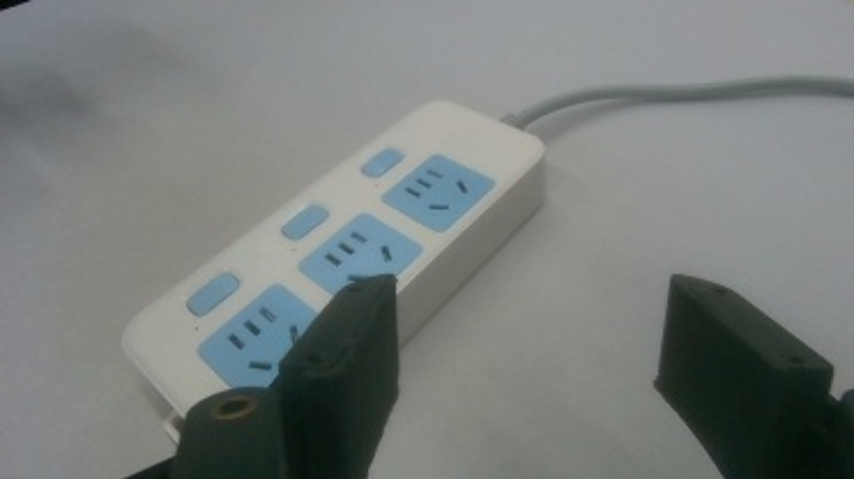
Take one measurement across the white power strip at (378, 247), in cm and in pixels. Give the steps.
True size: about 16.5 cm
Endpoints: (170, 402), (528, 136)
Size in pixels = sqrt((528 - 170)^2 + (402 - 136)^2) = 446 px
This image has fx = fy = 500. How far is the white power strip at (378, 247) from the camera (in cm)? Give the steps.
Distance = focal length * true size / size in pixels = 500 * 16.5 / 446 = 18.5 cm
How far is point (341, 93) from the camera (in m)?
0.302
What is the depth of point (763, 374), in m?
0.071
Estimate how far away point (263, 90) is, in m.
0.311
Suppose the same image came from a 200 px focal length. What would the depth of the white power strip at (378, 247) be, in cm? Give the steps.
Distance = focal length * true size / size in pixels = 200 * 16.5 / 446 = 7.4 cm
